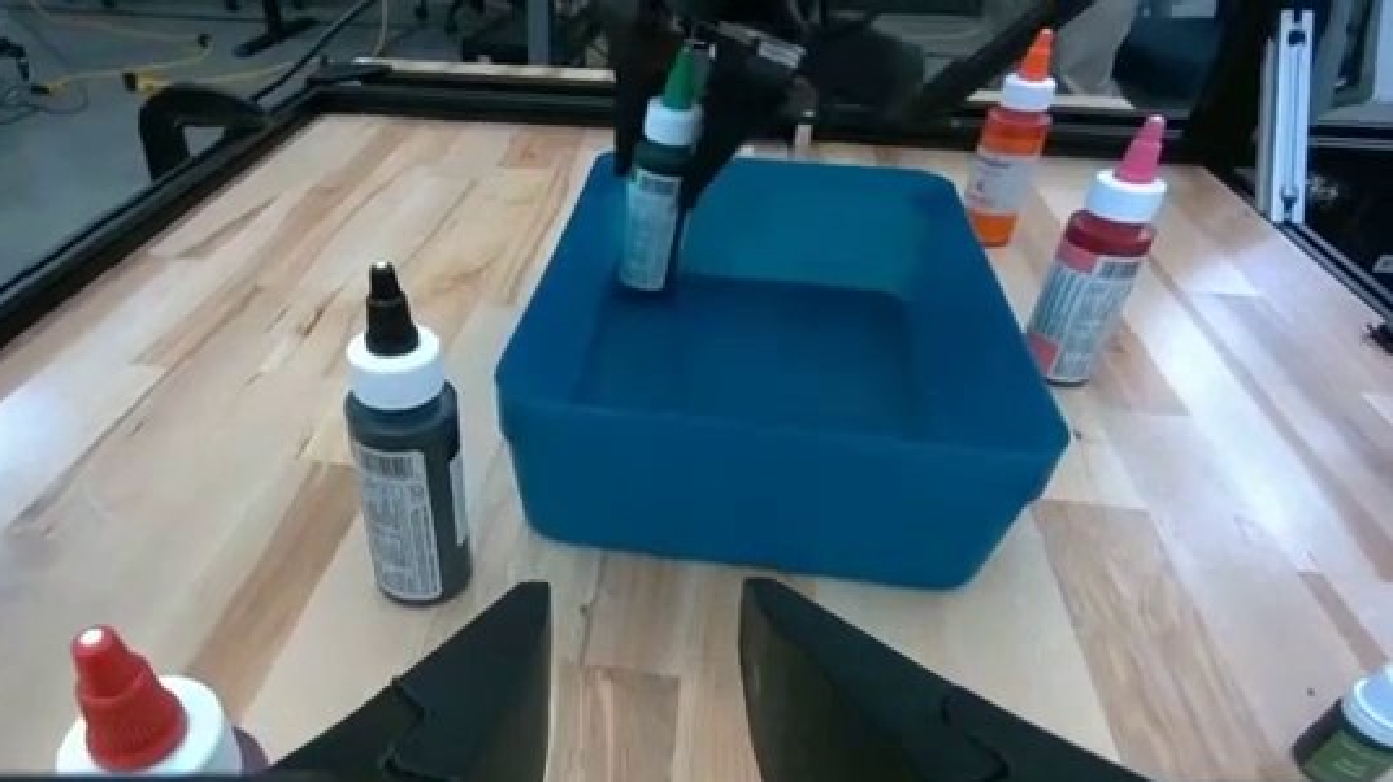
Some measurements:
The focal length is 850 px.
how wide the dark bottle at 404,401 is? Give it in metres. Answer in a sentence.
From the image, the width of the dark bottle at 404,401 is estimated at 0.033m.
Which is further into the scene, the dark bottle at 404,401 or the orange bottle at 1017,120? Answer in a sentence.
Seen from the camera, of the dark bottle at 404,401 and the orange bottle at 1017,120 the further one is the orange bottle.
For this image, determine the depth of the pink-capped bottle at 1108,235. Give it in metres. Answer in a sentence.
As far as I can tell, the pink-capped bottle at 1108,235 is 0.361m from the camera.
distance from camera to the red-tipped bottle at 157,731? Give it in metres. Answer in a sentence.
The z-distance from the camera to the red-tipped bottle at 157,731 is 0.137m.
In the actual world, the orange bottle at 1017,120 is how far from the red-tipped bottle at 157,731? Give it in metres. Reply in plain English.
Straight-line distance, the orange bottle at 1017,120 to the red-tipped bottle at 157,731: 0.542m.
